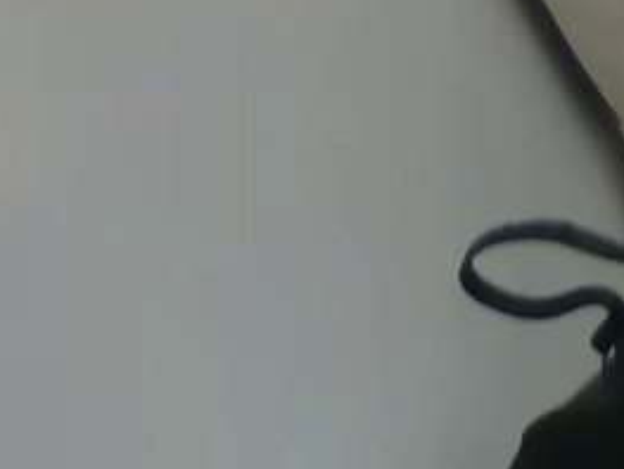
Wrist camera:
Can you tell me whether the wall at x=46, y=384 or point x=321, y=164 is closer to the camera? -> the wall at x=46, y=384
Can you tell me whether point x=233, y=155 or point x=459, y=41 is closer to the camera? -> point x=233, y=155
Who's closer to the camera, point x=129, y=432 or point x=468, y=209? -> point x=129, y=432
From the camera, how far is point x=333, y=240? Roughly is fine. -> around 838 mm
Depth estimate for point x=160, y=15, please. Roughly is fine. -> around 754 mm
